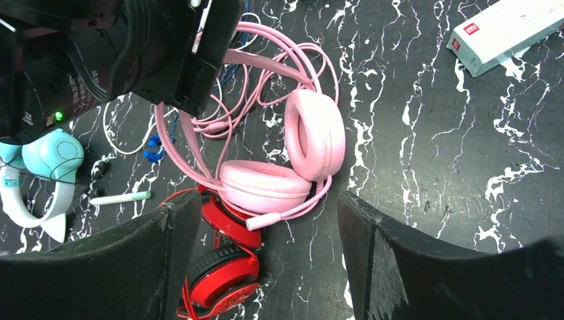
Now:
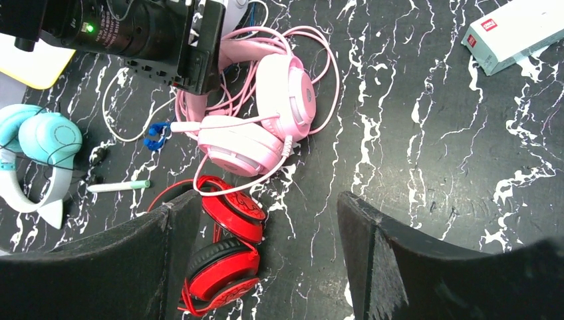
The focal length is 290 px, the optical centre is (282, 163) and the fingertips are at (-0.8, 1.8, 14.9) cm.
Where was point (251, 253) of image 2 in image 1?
[250, 259]
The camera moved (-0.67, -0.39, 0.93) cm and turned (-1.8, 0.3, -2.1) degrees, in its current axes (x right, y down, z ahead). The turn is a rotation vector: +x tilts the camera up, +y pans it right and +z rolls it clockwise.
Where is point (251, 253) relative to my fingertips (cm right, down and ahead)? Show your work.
In image 1: (250, 259)
Lens distortion: small
With the camera's turn undone = (250, 259) rotated by (1.8, -0.3, 2.1) degrees = (245, 248)
Parallax in x = 245 − 251 = -6 px, too small to triangulate
Estimated depth ≈ 32.5 cm
Right of the camera = (x − centre x) × depth ÷ focal length = (251 − 282) × 32.5 ÷ 290 = -3.5 cm
Down from the camera = (y − centre y) × depth ÷ focal length = (253 − 163) × 32.5 ÷ 290 = 10.1 cm
From the fingertips = (right, down, depth) − fingertips = (-3.5, 10.1, 32.5) − (-0.8, 1.8, 14.9) = (-2.7, 8.3, 17.6) cm
Is that point where the fingertips would close? no
